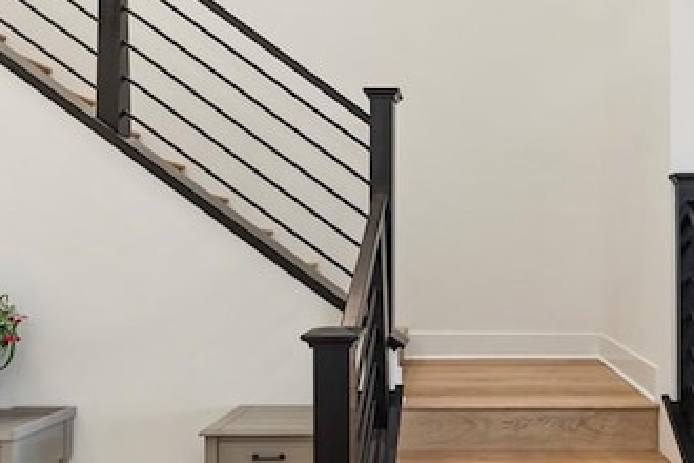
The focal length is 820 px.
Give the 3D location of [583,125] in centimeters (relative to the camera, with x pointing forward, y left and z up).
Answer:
(434, -126, 56)

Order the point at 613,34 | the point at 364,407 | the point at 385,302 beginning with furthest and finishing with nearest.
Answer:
the point at 613,34 → the point at 385,302 → the point at 364,407

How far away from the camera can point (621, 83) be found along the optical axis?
3725mm

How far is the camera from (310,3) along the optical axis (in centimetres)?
443

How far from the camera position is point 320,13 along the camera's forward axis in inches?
174

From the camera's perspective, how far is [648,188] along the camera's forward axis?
10.5ft

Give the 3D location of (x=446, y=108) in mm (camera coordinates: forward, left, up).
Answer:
(4398, -539, 657)

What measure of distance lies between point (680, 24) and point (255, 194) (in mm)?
2341

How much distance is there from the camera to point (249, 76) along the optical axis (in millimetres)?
4395

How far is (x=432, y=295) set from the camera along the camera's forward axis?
4.43 metres

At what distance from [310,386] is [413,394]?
43cm

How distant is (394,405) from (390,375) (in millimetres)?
114

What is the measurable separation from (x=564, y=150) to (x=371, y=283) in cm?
211

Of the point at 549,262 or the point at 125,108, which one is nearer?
the point at 125,108

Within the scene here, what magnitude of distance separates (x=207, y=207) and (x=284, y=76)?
4.37 ft

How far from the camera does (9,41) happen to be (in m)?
4.55

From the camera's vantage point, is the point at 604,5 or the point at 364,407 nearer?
the point at 364,407

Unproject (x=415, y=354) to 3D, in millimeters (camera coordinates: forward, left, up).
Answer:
(4433, -375, -671)

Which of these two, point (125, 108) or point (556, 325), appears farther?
point (556, 325)

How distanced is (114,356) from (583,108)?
2675mm

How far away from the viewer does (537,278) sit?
4389mm

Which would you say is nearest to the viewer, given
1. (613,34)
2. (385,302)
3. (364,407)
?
(364,407)

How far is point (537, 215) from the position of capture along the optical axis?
14.4ft
